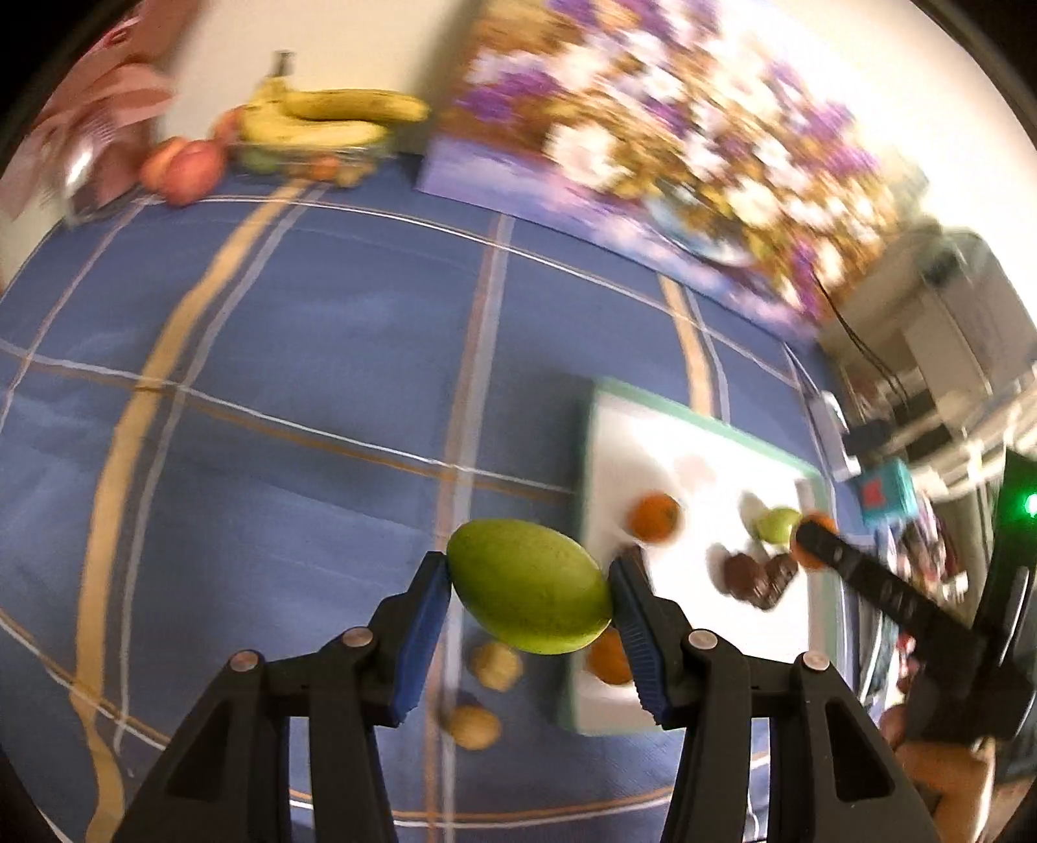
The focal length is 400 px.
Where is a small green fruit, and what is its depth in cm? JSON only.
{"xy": [538, 593], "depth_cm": 9.4}
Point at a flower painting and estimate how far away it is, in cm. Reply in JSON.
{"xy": [667, 133], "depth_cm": 27.9}
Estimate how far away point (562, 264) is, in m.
0.349
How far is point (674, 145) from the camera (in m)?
0.289
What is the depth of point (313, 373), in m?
0.222
